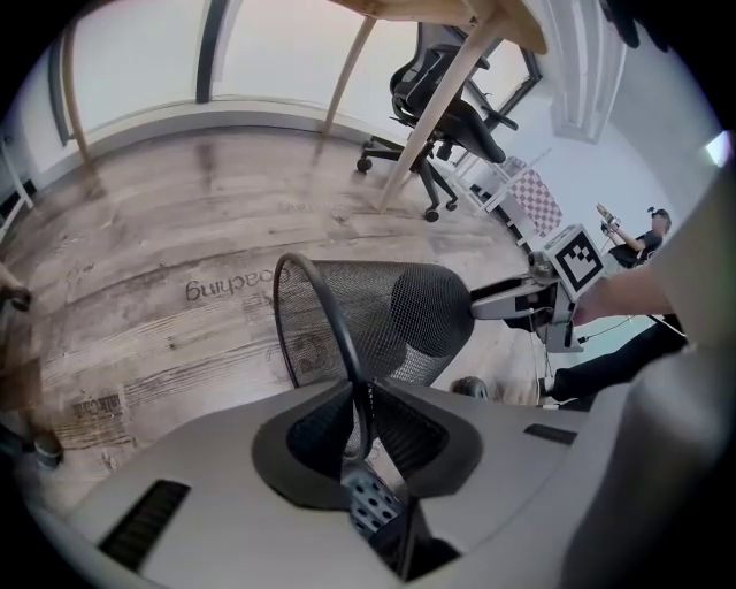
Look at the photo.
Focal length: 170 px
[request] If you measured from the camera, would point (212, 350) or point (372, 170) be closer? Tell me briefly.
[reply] Looks like point (212, 350).
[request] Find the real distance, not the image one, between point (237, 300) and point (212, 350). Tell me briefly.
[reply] Best guess: 9.8 centimeters.
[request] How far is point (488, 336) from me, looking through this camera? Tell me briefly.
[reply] Somewhere near 57.3 centimeters.
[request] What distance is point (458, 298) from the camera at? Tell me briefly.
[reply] Around 20.5 centimeters.
